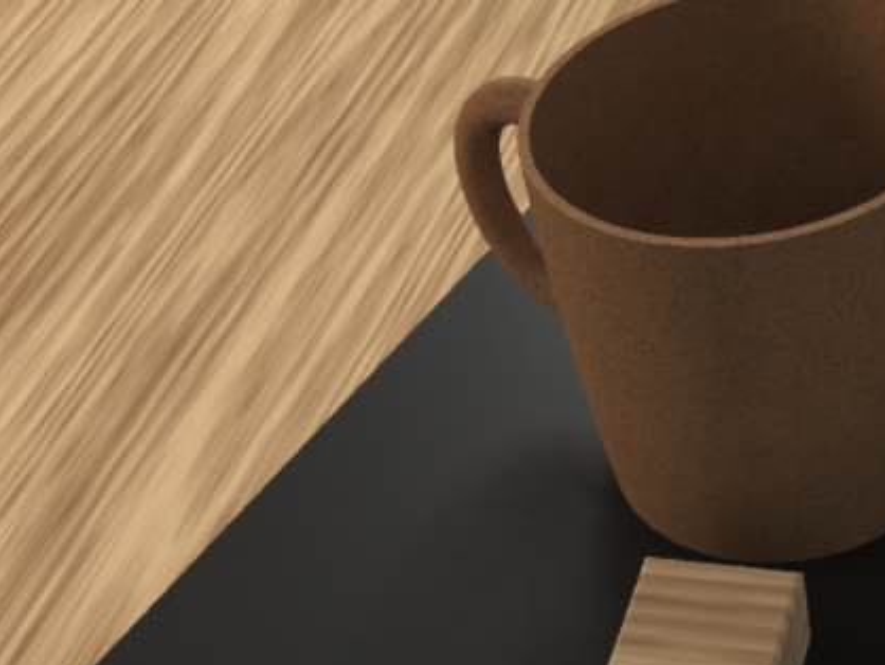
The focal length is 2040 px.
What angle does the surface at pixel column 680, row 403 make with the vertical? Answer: About 4 degrees
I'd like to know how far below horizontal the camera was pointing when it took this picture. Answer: About 39 degrees
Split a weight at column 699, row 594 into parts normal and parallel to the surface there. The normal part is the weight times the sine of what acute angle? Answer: About 90 degrees
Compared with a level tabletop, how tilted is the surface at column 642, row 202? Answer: About 86 degrees
